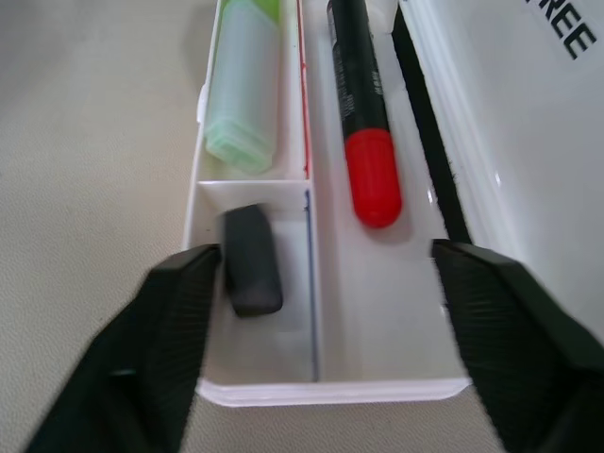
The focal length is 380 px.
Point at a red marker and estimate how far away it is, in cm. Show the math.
Position in the image: (362, 123)
Opposite edges: (341, 116), (385, 110)
Span in the image = sqrt((385 - 341)^2 + (116 - 110)^2) = 44 px
Physical span ≈ 1.7 cm
Distance from the camera = focal length * physical span / span in the image = 380 * 1.7 / 44 = 14.7 cm
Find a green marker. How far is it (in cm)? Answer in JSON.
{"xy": [244, 80], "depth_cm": 14.8}
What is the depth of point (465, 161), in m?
0.126
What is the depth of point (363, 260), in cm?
13.5
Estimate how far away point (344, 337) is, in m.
0.122
